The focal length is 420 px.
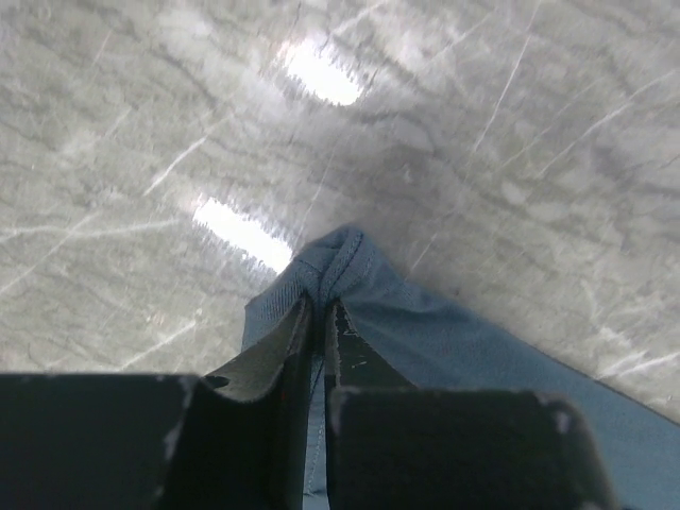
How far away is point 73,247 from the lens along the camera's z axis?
15.4 cm

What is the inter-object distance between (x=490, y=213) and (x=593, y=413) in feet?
0.302

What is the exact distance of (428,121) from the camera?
135mm

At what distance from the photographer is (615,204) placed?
5.50 inches

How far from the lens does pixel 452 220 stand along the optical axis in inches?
5.67

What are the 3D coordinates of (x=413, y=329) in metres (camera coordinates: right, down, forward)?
(0.028, 0.027, 0.156)

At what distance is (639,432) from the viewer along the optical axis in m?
0.162

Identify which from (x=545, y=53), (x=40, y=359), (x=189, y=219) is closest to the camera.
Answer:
(x=545, y=53)

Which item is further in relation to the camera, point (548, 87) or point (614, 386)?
point (614, 386)

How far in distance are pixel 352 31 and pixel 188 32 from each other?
5.2 centimetres

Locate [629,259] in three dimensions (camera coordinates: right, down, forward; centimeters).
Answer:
(10.2, 0.1, 14.5)

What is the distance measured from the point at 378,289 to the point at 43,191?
0.127 m

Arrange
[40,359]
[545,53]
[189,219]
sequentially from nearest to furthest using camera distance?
1. [545,53]
2. [189,219]
3. [40,359]

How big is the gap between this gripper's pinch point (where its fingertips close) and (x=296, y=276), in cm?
1.4

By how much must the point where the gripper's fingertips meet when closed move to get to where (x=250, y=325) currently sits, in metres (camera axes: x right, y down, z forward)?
(-0.028, 0.008, 0.010)

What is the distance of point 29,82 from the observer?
0.455ft

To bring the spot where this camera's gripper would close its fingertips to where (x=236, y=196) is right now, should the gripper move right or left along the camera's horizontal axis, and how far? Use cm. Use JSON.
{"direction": "left", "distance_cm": 3.0}

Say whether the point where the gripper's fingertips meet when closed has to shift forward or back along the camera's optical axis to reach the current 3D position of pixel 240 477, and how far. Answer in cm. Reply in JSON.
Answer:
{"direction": "back", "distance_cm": 9.1}

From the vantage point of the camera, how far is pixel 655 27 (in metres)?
0.125

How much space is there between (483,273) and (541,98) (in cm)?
6.0

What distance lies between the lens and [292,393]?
0.090m

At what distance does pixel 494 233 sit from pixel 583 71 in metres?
0.057

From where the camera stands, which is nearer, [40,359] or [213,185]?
[213,185]

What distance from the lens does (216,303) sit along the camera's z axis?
158 millimetres

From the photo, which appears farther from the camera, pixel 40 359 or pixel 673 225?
pixel 40 359

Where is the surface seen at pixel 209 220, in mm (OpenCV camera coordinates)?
(-46, -13, 149)

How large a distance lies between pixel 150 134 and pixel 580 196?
14.8 centimetres
